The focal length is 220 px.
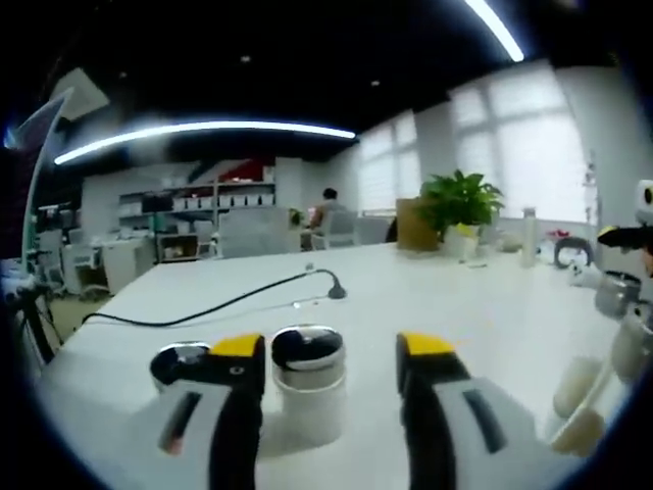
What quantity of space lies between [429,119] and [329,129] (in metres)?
1.857

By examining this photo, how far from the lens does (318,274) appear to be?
615 millimetres

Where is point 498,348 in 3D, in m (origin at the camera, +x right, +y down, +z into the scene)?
(0.214, 0.137, 0.186)

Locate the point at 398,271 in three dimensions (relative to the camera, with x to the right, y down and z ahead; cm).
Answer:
(20.3, 8.8, 63.0)

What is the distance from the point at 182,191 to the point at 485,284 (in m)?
5.378

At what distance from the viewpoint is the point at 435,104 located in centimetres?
234.7

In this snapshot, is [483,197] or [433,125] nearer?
[483,197]

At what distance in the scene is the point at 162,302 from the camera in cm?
34.1

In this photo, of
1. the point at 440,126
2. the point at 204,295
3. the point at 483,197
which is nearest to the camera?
the point at 204,295

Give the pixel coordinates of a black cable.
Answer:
[207, 311]

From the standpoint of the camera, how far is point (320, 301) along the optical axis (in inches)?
16.01

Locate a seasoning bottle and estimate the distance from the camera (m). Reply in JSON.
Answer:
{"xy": [308, 382], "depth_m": 0.099}

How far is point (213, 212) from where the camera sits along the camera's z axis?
427.1 centimetres

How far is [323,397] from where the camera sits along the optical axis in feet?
0.341

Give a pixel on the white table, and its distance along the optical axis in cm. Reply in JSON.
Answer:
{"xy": [430, 306], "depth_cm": 35.1}

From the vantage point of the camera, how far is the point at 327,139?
4.912 metres

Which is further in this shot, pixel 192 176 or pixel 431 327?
pixel 192 176

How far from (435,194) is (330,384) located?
0.907 m

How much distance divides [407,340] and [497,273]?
61.9cm

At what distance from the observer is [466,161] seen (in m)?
2.133
